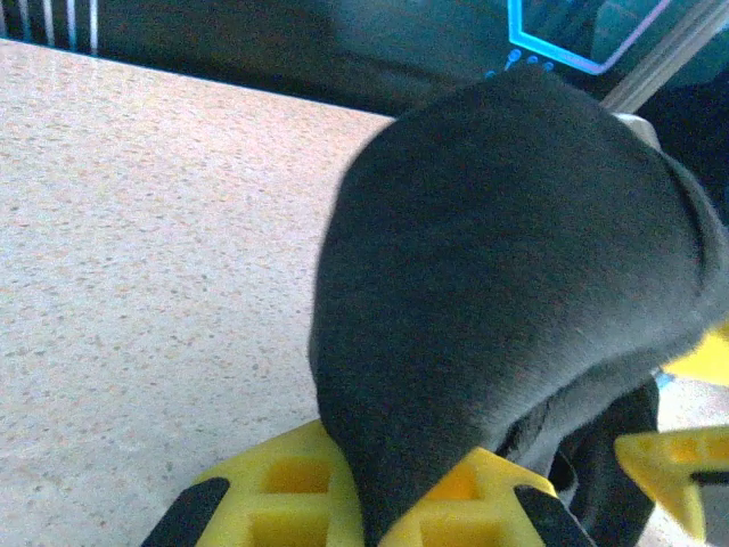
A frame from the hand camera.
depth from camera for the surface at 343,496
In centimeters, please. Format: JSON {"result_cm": 6.0}
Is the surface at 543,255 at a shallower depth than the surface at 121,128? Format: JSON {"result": true}
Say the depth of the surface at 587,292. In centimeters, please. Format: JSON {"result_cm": 6.1}
